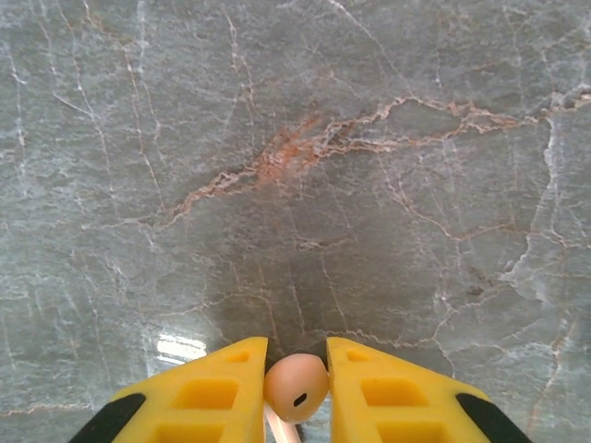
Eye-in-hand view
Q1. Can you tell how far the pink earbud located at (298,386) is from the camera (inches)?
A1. 3.4 in.

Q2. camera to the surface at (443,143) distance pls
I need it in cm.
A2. 8.4 cm.

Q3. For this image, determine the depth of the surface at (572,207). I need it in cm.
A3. 8.6 cm.

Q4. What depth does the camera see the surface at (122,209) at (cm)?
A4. 8.8 cm.

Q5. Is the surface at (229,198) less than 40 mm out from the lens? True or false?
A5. False.

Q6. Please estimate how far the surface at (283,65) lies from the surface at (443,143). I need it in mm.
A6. 41 mm.

